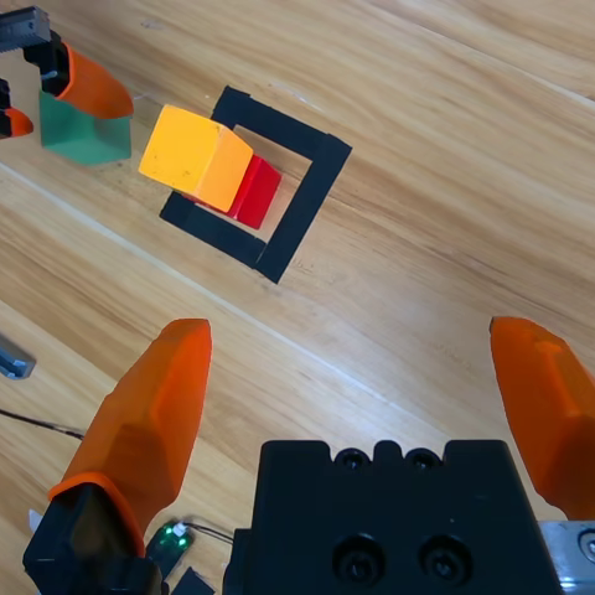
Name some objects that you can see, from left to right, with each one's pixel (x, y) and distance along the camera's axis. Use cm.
- yellow block: [195, 155]; 25.3 cm
- red block: [257, 191]; 30.0 cm
- black tape square: [327, 155]; 31.9 cm

